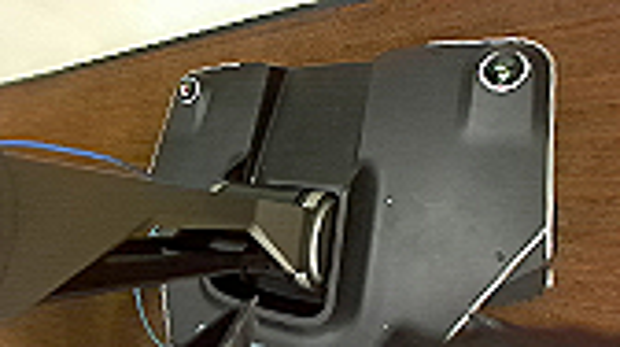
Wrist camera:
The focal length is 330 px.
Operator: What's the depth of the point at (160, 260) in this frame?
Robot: about 9.7 in
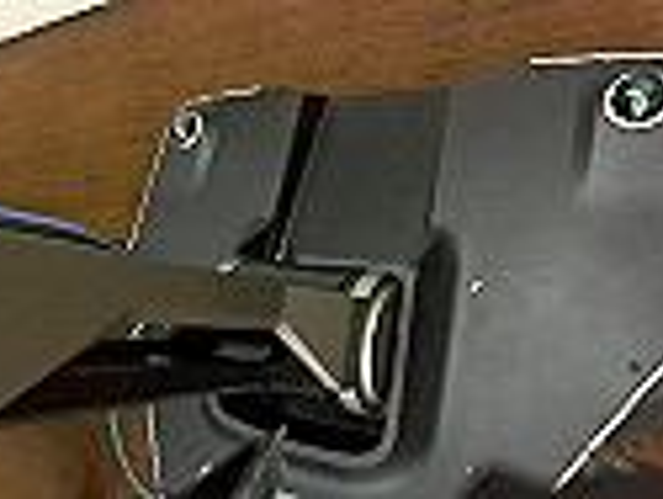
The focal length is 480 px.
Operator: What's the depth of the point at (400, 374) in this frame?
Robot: about 15.8 in
